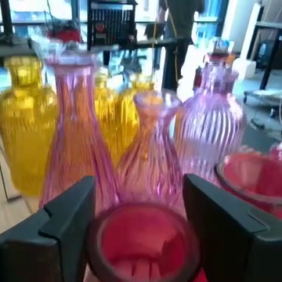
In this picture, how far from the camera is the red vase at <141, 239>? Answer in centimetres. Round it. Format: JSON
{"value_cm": 9}
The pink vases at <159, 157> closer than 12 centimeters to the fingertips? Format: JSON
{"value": true}
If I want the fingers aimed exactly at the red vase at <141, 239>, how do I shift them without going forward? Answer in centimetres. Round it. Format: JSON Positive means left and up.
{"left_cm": 0, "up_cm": -1}
